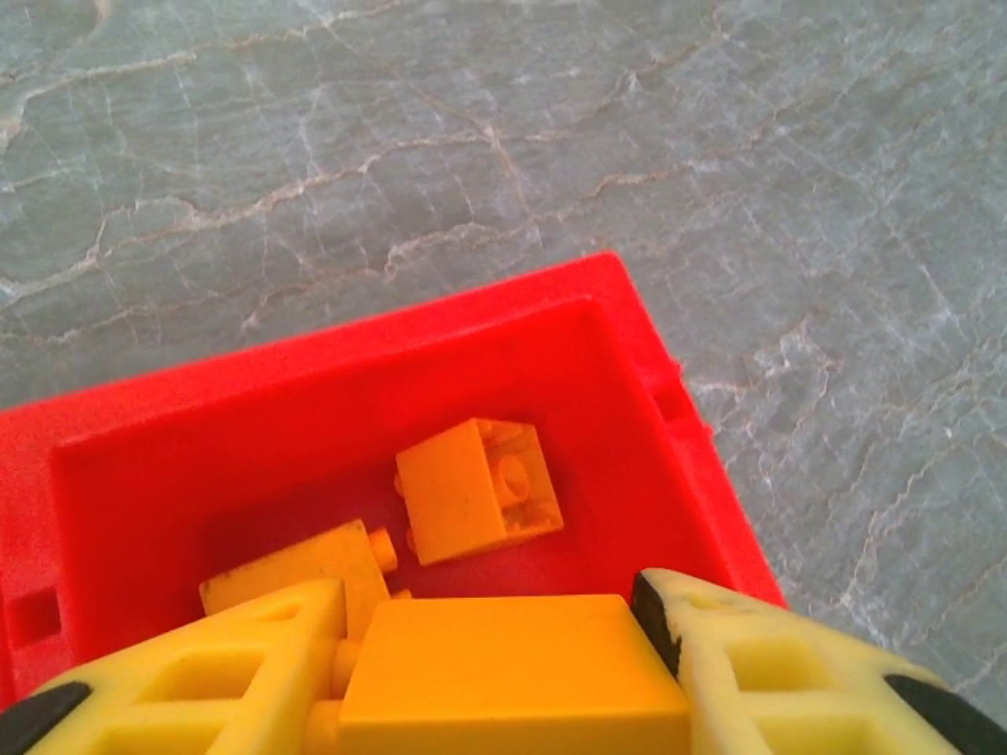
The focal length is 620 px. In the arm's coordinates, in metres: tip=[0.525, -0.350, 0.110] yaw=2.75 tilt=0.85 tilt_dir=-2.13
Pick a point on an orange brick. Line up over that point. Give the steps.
Orange brick: pixel (512, 692)
Spot straight below the gripper: (503, 608)
Gap right in the image ≈ -0.005 m
Gap up in the image ≈ -0.009 m
Image right, in the arm's axes = (cos(yaw), sin(yaw)) = (cos(2.75), sin(2.75)) = (-0.924, 0.382)
Image up, in the arm's axes = (-sin(yaw), cos(yaw)) = (-0.382, -0.924)
Move = gap right * image right + gap up * image up = -0.005 * (-0.924, 0.382) + (-0.009) * (-0.382, -0.924) = (0.008, 0.006) m
Goal = tip + move = (0.525, -0.350) + (0.008, 0.006) = (0.533, -0.344) m
Length of the move = sqrt(0.008^2 + 0.006^2) = 0.010 m
Lined up already (within 0.02 m)? 0.010 < 0.02, so yes
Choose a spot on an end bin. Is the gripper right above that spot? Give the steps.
End bin: pixel (693, 456)
Spot straight below the gripper: (503, 608)
Gap right in the image ≈ 0.037 m
Gap up in the image ≈ 0.027 m
Image right, in the arm's axes = (cos(yaw), sin(yaw)) = (cos(2.75), sin(2.75)) = (-0.924, 0.382)
Image up, in the arm's axes = (-sin(yaw), cos(yaw)) = (-0.382, -0.924)
Move = gap right * image right + gap up * image up = 0.037 * (-0.924, 0.382) + 0.027 * (-0.382, -0.924) = (-0.045, -0.011) m
Goal = tip + move = (0.525, -0.350) + (-0.045, -0.011) = (0.480, -0.361) m
Length of the move = sqrt((-0.045)^2 + (-0.011)^2) = 0.046 m
Lined up (within 0.02 m)? 0.046 >= 0.02, so no
